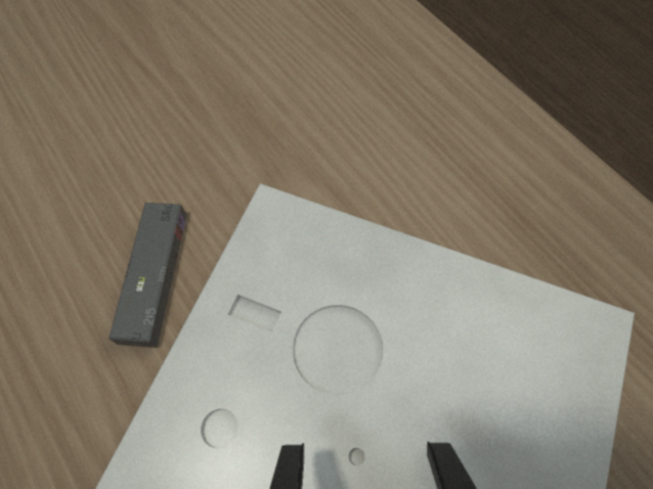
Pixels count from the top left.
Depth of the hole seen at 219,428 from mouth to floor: 0.003 m
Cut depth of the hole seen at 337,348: 0.003 m
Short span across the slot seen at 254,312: 0.009 m
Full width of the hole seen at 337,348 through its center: 0.036 m
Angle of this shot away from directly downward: 25 degrees
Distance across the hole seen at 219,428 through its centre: 0.014 m
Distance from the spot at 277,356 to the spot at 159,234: 0.076 m
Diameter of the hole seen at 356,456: 0.006 m
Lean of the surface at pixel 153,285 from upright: 90 degrees
